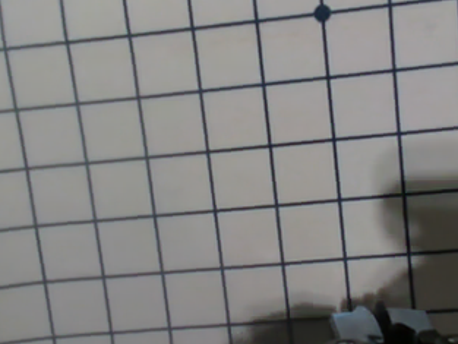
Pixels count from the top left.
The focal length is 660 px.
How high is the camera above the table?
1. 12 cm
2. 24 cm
2.
